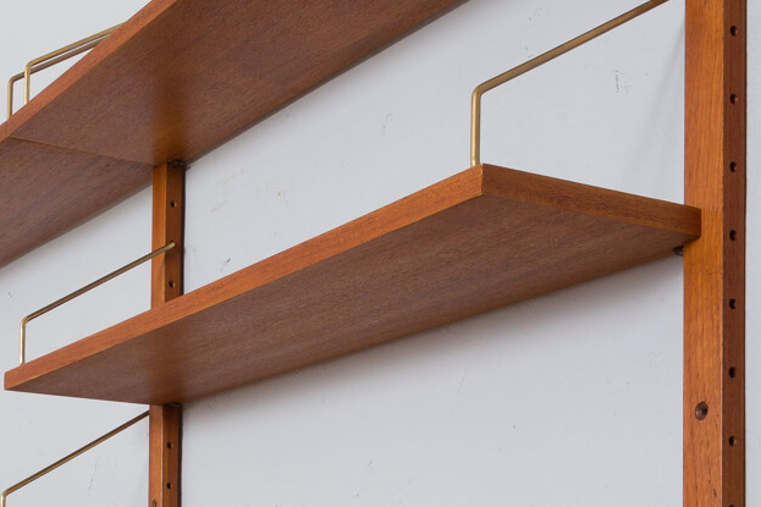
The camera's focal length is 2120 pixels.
1. How far away from the viewer does the wooden shelf located at (367, 284) sit?
Options: 1.6 meters | 0.9 meters | 0.5 meters
1.6 meters
